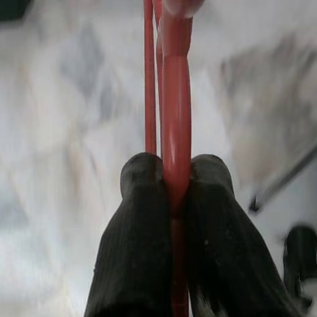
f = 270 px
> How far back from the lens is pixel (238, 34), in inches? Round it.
Maybe 26 in.
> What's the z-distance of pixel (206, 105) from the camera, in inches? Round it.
About 25 in.
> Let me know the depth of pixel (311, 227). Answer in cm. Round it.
It's roughly 61 cm from the lens.
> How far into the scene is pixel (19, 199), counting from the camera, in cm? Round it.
Somewhere near 62 cm.
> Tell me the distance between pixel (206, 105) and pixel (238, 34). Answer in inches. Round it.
They're about 8 in apart.
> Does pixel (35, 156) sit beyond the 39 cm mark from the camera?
Yep.
